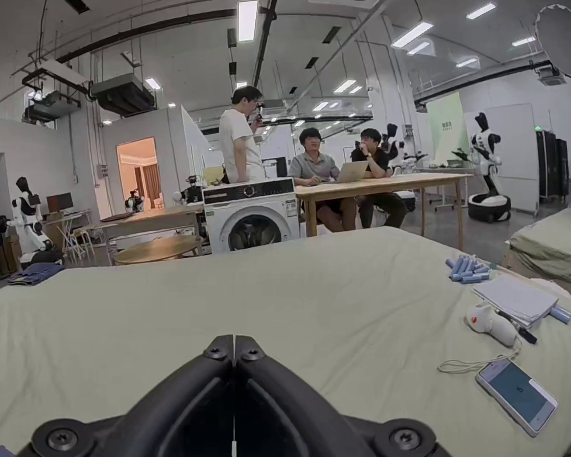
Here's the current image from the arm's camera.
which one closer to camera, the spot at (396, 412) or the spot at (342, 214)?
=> The spot at (396, 412)
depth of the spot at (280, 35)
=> 627.8 centimeters
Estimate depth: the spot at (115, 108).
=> 445.0 centimeters
